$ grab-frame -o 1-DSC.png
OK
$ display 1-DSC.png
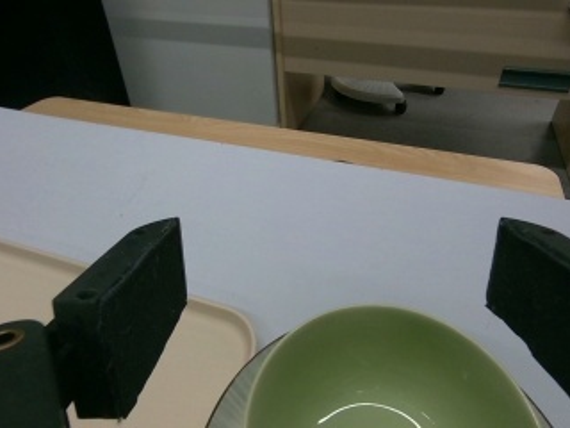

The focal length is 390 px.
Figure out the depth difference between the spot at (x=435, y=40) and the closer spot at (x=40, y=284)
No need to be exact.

Approximately 0.9 m.

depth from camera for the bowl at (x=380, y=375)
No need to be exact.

0.2 m or so.

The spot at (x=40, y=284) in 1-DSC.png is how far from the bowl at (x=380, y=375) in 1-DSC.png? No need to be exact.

About 0.3 m apart.

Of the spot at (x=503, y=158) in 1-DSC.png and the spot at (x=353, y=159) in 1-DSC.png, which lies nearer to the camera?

Closer: the spot at (x=353, y=159) in 1-DSC.png

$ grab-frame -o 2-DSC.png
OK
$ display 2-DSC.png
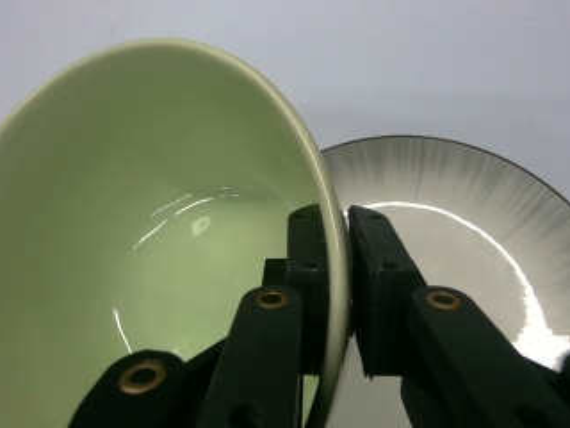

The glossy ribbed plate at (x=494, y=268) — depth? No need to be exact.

It's 0.2 m away.

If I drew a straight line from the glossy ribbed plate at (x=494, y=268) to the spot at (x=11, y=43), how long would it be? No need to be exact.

About 0.5 m apart.

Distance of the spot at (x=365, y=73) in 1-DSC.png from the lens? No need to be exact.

Its depth is about 1.4 m.

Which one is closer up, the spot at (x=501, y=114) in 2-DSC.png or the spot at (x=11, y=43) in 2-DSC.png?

The spot at (x=501, y=114) in 2-DSC.png, it seems.

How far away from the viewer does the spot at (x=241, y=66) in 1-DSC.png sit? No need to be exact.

It's 1.5 m away.

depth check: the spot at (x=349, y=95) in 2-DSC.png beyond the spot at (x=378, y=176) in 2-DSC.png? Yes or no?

yes

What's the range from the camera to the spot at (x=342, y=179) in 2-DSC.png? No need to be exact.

I'd say 0.2 m.

